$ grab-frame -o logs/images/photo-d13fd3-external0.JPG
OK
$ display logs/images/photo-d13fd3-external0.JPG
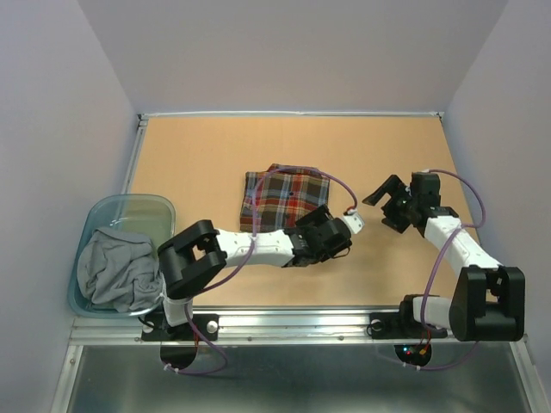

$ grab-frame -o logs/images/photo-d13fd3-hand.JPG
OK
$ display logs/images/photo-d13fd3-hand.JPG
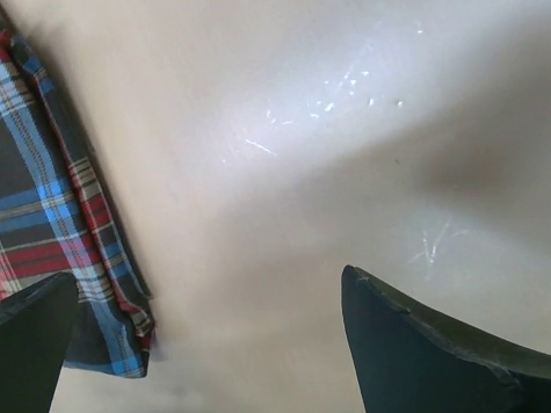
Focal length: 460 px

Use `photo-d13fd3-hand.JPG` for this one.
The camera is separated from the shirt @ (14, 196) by 27.5 centimeters.
